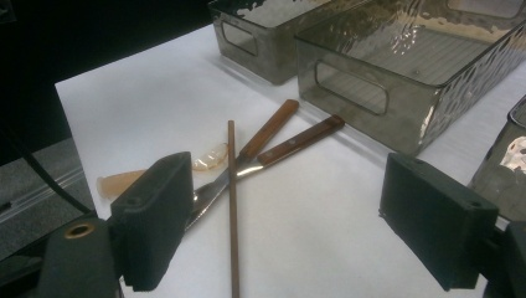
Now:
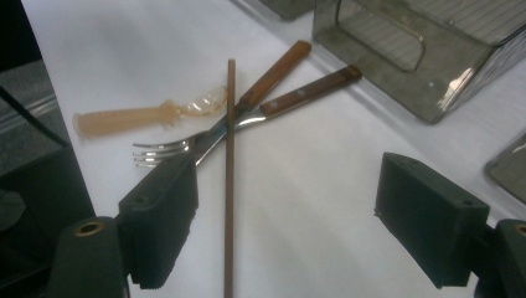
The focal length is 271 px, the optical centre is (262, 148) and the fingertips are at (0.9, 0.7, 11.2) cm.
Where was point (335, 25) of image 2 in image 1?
[316, 85]
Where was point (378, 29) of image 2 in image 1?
[353, 84]
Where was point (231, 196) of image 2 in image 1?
[235, 238]
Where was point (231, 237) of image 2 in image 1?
[237, 276]
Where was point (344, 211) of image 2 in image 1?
[340, 243]
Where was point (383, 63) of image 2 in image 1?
[361, 111]
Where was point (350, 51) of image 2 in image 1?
[332, 104]
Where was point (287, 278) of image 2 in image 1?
out of view
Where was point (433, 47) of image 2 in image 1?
[394, 93]
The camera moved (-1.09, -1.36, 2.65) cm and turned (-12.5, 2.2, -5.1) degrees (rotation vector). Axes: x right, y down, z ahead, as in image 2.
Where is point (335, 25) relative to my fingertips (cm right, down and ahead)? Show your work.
In image 1: (316, 85)
Lens distortion: small
Without the rotation = (316, 85) rotated by (12.5, -2.2, 5.1) degrees = (317, 24)
Disparity in x = 317 - 335 = -18 px
Pixels from centre = 317 - 262 = 55 px
Depth = (focal length * move right - pixels from centre * move ahead) / disparity = (271 * (-1.09) - 55 * 2.65) / (-18) = (-295.39 - 145.75) / (-18) = -441.14 / (-18) = 24.5 cm
Right of the camera ~ 6.7 cm
Down from the camera ~ -11.3 cm
From the fingertips = (right, down, depth) - fingertips = (6.7, -11.3, 24.5) - (0.9, 0.7, 11.2) = (5.8, -12.0, 13.3) cm
Between the fingers? no
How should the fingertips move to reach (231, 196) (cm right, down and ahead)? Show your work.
In image 1: (235, 238)
Lens distortion: small
Without the rotation = (235, 238) rotated by (12.5, -2.2, 5.1) degrees = (221, 173)
Disparity in y = 173 - 196 = -23 px
Pixels from centre = 173 - 148 = 25 px
Depth = (focal length * move down - pixels from centre * move ahead) / disparity = (271 * (-1.36) - 25 * 2.65) / (-23) = (-368.56 - 66.25) / (-23) = -434.81 / (-23) = 18.9 cm
Right of the camera = (x - centre x) * depth / focal length = (231 - 262) * 18.9 / 271 = -2.2 cm
Down from the camera = (y - centre y) * depth / focal length = (196 - 148) * 18.9 / 271 = 3.3 cm
From the fingertips = (right, down, depth) - fingertips = (-2.2, 3.3, 18.9) - (0.9, 0.7, 11.2) = (-3.1, 2.6, 7.7) cm
Between the fingers? no
